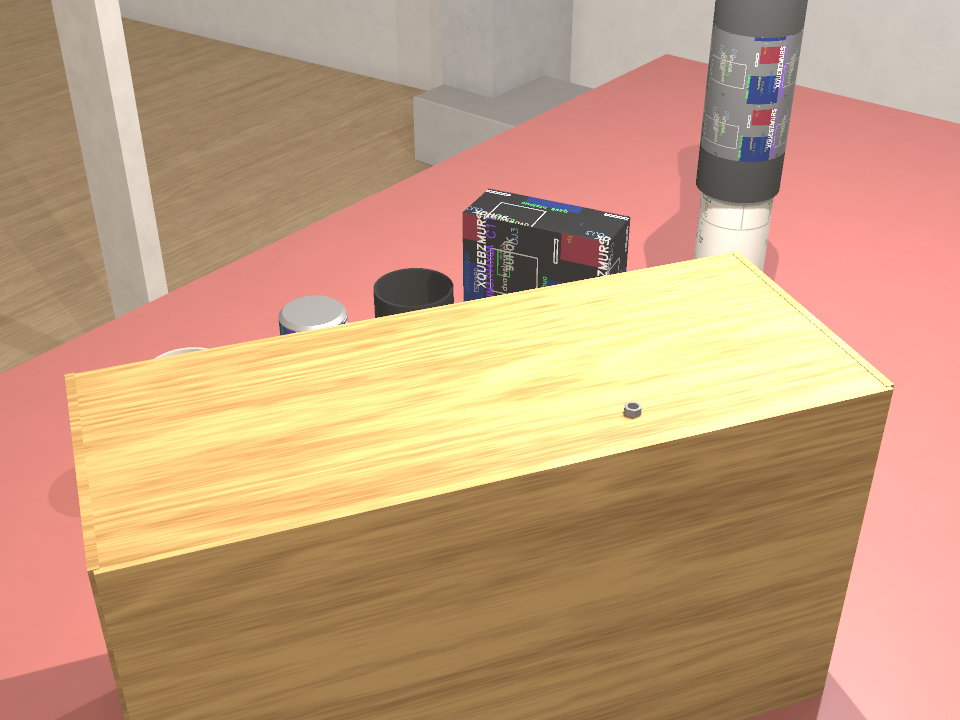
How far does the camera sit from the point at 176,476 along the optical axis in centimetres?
66.1

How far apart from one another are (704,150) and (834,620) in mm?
432

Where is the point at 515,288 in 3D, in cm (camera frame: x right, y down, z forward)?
(3.5, -7.0, 113.6)

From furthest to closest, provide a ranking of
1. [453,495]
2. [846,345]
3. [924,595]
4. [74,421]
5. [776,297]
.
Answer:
[924,595]
[776,297]
[846,345]
[74,421]
[453,495]

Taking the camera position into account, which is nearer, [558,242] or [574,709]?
[574,709]

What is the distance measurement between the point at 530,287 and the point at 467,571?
0.486m

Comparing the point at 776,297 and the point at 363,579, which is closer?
the point at 363,579

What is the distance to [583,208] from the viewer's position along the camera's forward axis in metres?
1.123

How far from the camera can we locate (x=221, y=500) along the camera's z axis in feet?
2.111

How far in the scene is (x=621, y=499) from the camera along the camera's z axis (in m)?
0.699

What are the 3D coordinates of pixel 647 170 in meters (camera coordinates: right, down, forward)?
(0.244, -0.276, 1.701)

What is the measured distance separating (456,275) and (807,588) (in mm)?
727

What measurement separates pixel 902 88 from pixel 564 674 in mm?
2787

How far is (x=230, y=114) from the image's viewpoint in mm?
3900

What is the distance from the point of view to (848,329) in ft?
4.362

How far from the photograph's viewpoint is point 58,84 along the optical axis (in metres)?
4.146

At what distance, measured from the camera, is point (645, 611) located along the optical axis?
0.762m

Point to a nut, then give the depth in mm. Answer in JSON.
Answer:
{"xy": [632, 409], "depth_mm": 706}
